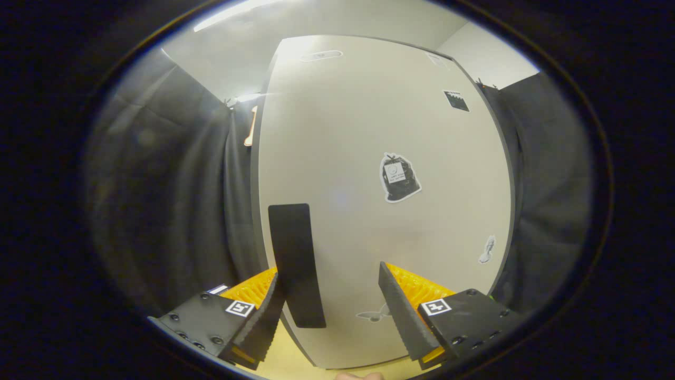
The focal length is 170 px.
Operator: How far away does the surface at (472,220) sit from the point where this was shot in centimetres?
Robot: 17.7
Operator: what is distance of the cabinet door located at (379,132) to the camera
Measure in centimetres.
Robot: 17.3
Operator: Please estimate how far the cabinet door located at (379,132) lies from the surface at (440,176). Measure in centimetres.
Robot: 9.0
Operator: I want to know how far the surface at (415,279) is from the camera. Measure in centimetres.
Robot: 10.4
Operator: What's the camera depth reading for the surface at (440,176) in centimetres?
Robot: 17.6
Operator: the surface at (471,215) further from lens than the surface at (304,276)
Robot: yes
